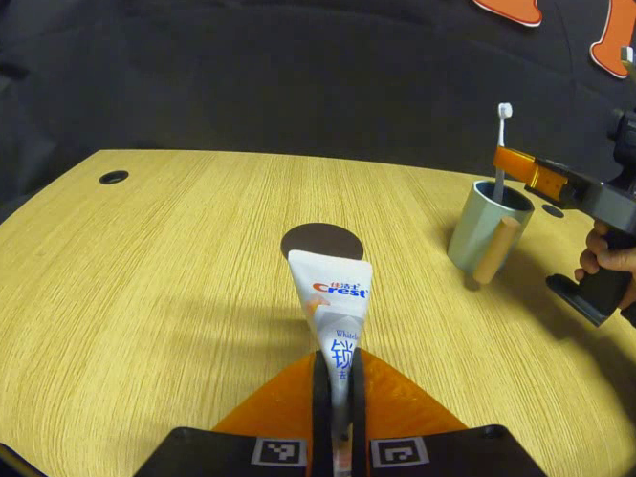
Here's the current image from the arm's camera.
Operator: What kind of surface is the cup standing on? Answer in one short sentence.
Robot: It is standing on a light wood-grain tabletop.
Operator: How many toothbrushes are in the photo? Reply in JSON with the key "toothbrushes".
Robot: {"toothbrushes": 1}
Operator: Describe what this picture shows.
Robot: A gripper with orange fingers holds a Crest toothpaste tube over a table, while a second hand-held gripper on the right reaches toward a toothbrush standing in a cup with a wooden handle.
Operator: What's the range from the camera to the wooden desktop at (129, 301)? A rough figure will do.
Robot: 30 centimeters.
